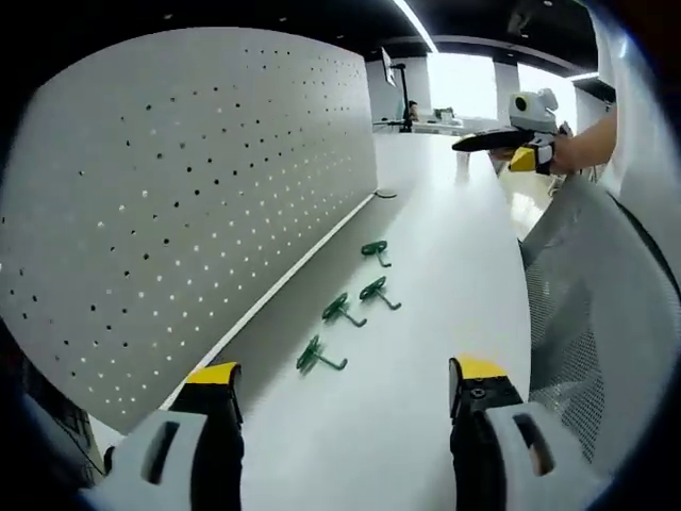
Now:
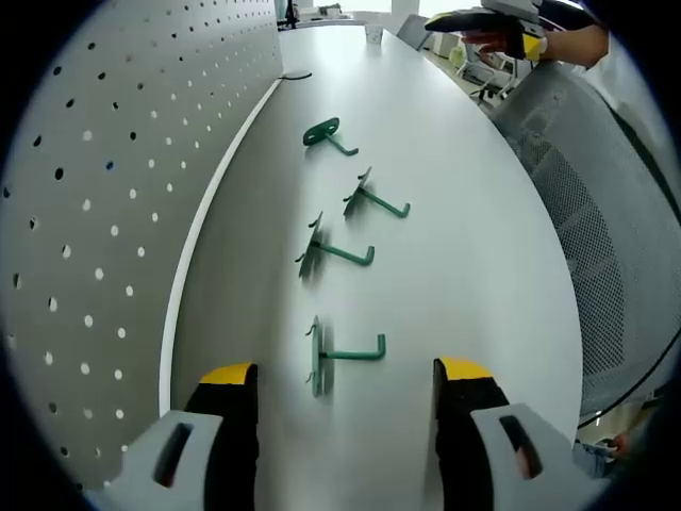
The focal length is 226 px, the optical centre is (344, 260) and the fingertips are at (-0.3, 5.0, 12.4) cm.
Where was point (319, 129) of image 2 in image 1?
[373, 246]
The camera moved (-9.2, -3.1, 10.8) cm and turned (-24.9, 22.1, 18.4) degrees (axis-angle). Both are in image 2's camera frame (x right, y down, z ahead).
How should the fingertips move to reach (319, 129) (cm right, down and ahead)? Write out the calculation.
Match in image 1: (373, 246)
Lens distortion: noticeable, but triangulation still works here
With the camera's turn undone = (373, 246) rotated by (24.9, -22.1, -18.4) degrees = (257, 141)
Shift in x = 257 - 319 = -62 px
Pixels from centre = 257 - 344 = -87 px
Depth = (focal length · move right - pixels from centre · move ahead) / shift = (226 · (-9.2) - (-87) · 10.8) / (-62) = (-2079.2 - (-939.6)) / (-62) = -1139.6 / (-62) = 18.4 cm
Right of the camera ≈ -2.3 cm
Down from the camera ≈ -12.2 cm
Offset = (right, down, depth) - fingertips = (-2.3, -12.2, 18.4) - (-0.3, 5.0, 12.4) = (-2.0, -17.2, 6.0) cm
If I closed now, would that point be between the fingertips? no
